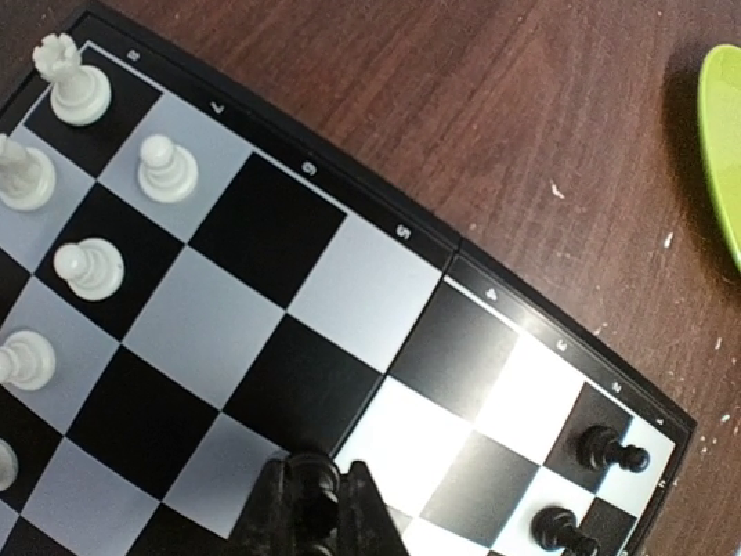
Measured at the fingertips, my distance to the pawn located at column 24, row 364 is 8 centimetres.
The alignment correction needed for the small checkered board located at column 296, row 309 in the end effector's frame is 1 centimetre to the left and 2 centimetres up.
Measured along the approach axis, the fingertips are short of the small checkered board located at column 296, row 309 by 4 centimetres.
